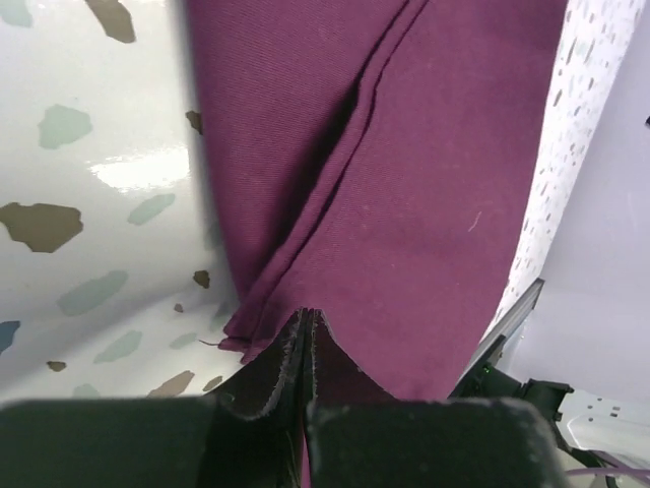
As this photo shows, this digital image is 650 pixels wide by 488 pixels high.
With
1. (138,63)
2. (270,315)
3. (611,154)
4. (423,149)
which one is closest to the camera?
(138,63)

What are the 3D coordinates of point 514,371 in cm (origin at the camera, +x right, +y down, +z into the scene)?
(43.5, 29.5, 93.5)

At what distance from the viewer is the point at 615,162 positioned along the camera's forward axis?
2.126ft

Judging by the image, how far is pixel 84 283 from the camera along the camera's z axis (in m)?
0.121

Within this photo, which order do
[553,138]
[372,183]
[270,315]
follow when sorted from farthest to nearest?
1. [553,138]
2. [372,183]
3. [270,315]

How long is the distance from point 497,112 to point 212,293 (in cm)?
20.6

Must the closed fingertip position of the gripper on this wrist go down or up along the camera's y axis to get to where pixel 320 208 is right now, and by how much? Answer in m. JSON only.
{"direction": "up", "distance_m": 0.039}

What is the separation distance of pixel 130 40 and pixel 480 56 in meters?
0.186

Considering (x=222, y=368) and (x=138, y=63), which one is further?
(x=222, y=368)

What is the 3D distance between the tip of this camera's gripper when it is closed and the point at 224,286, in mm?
41

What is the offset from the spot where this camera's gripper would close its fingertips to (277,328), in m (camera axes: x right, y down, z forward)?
(-0.013, 0.007, 0.005)

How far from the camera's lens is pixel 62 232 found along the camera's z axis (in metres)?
0.111

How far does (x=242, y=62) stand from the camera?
0.398 feet

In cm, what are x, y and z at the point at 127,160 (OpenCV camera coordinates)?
(-6.1, -2.6, 11.7)

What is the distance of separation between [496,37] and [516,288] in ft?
1.688

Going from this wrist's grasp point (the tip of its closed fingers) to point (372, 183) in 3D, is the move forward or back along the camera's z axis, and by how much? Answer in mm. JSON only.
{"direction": "forward", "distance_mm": 27}

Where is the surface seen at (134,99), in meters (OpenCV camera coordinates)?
(-0.056, -0.042, 0.111)

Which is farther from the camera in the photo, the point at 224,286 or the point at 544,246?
the point at 544,246

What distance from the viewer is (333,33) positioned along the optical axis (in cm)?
14.3

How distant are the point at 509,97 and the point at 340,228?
0.167 metres

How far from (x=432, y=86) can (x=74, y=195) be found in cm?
16.3

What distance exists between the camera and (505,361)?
33.67 inches

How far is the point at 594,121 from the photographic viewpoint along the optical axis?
60.3cm

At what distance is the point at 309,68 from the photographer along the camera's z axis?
5.53 inches

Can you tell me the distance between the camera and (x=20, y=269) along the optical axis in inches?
4.21

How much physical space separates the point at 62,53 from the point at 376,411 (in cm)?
11.1
